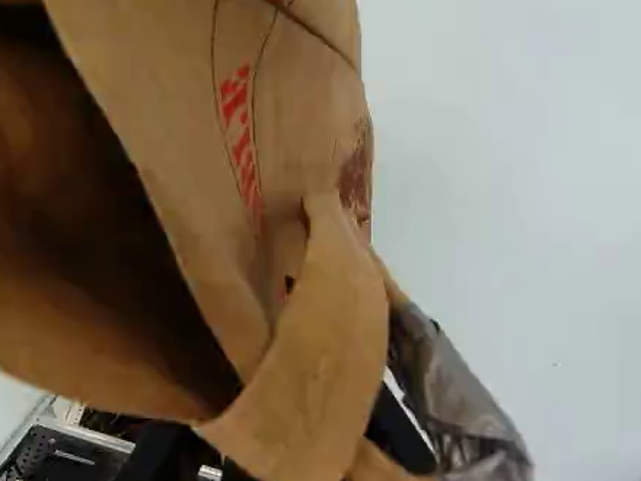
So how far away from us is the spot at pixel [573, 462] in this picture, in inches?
That's 42.3in.

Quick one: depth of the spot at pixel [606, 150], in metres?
It's about 0.802m away.

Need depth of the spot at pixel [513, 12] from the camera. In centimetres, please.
About 68.0cm from the camera.

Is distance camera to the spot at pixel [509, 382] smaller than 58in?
Yes.

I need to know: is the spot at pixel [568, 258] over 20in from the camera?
Yes.

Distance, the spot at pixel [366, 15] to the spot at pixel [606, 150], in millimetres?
roughly 594mm

